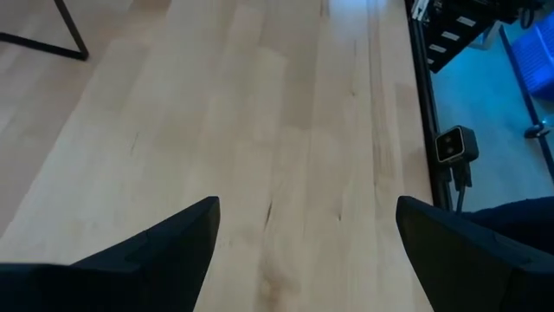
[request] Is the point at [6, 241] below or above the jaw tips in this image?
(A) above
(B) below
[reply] B
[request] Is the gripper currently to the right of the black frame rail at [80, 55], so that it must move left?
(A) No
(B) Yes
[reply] B
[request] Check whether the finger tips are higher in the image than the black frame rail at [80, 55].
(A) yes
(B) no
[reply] B
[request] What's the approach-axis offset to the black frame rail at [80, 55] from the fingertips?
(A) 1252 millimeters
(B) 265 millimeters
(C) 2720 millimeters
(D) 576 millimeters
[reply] B
